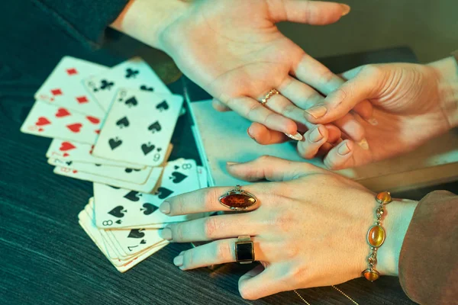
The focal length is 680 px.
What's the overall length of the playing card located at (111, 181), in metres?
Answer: 0.09 m.
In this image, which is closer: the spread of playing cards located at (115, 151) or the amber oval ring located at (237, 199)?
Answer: The amber oval ring.
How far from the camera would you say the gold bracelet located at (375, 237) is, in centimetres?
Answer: 50 cm.
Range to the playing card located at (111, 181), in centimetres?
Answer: 57 cm.
